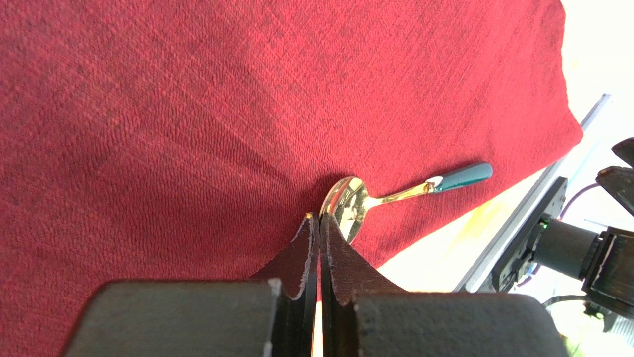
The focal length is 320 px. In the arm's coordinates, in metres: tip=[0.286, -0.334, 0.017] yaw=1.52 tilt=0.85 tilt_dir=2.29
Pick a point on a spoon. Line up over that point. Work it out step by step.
Spoon: pixel (348, 202)
Where the gripper would land: (311, 217)
Gap right in the image ≈ 0.020 m
Gap up in the image ≈ 0.004 m
Image right, in the arm's axes = (cos(yaw), sin(yaw)) = (cos(1.52), sin(1.52)) = (0.051, 0.999)
Image up, in the arm's axes = (-sin(yaw), cos(yaw)) = (-0.999, 0.051)
Move = gap right × image right + gap up × image up = 0.020 × (0.051, 0.999) + 0.004 × (-0.999, 0.051) = (-0.003, 0.020) m
New position = tip + move = (0.286, -0.334) + (-0.003, 0.020) = (0.283, -0.314) m
Distance to move = √((-0.003)² + 0.020²) = 0.02022 m
Lined up already (within 0.02 m)? 0.02022 ≥ 0.02, so no
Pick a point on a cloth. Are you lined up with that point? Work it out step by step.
Cloth: pixel (194, 110)
Where the gripper would land: (311, 217)
Gap right in the image ≈ -0.050 m
Gap up in the image ≈ 0.054 m
Image right, in the arm's axes = (cos(yaw), sin(yaw)) = (cos(1.52), sin(1.52)) = (0.051, 0.999)
Image up, in the arm's axes = (-sin(yaw), cos(yaw)) = (-0.999, 0.051)
Move = gap right × image right + gap up × image up = -0.050 × (0.051, 0.999) + 0.054 × (-0.999, 0.051) = (-0.056, -0.047) m
New position = tip + move = (0.286, -0.334) + (-0.056, -0.047) = (0.230, -0.381) m
Distance to move = √((-0.056)² + (-0.047)²) = 0.073 m
Lined up (within 0.02 m)? 0.073 ≥ 0.02, so no
